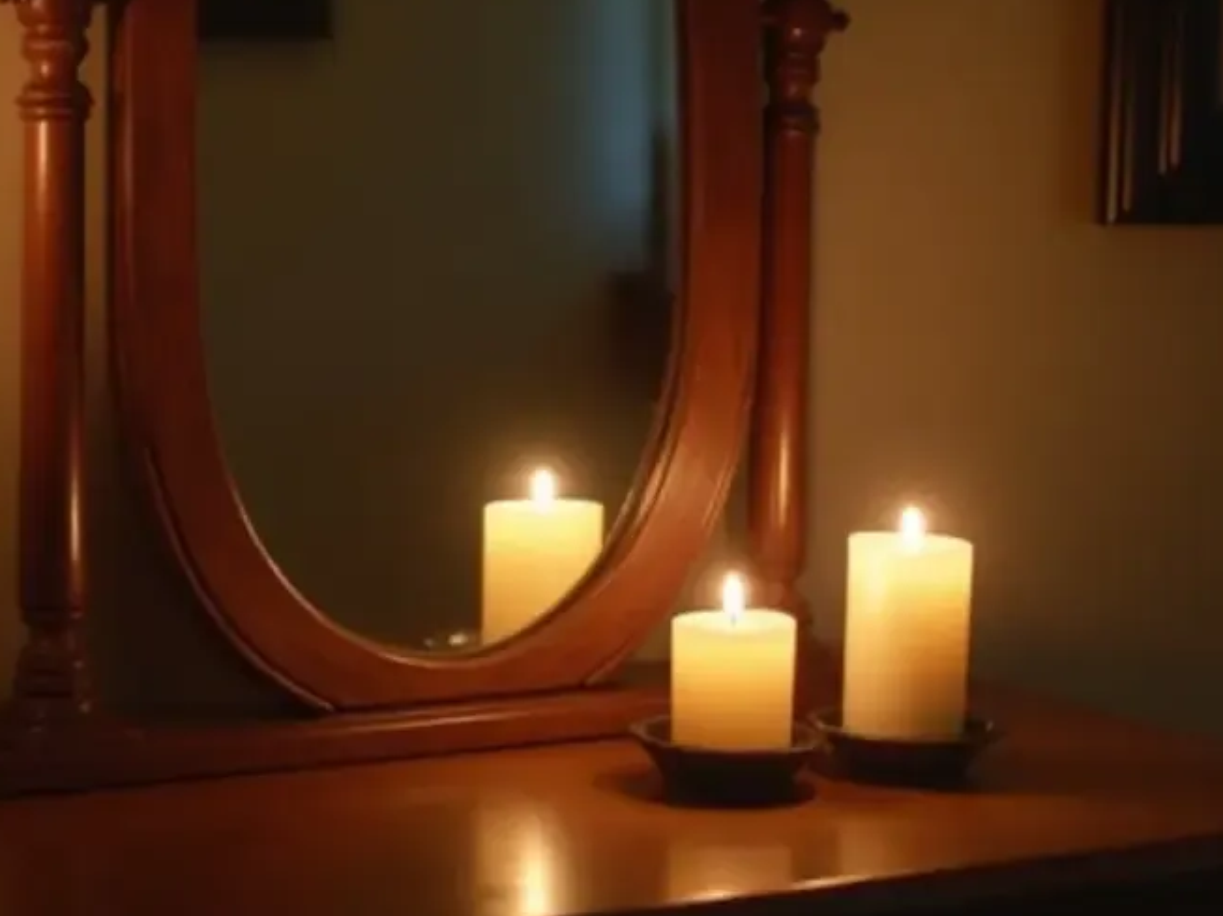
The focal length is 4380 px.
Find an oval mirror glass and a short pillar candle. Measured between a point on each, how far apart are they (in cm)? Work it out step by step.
Oval mirror glass: pixel (435, 111), depth ≈ 202.5 cm
Short pillar candle: pixel (905, 632), depth ≈ 202.5 cm
Offset in the image plane ≈ 32.4 cm
Depth offset = 202.5 - 202.5 = 0.0 cm
Straight-line distance = sqrt(offset in the image plane^2 + depth offset^2) = sqrt(32.4^2 + 0.0^2) = 32.4 cm
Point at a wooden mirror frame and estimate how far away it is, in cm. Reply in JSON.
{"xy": [731, 236], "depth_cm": 211.0}
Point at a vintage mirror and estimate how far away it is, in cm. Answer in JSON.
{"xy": [418, 113], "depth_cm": 202.2}
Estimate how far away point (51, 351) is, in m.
1.933
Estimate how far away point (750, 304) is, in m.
2.114
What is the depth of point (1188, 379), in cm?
236.5
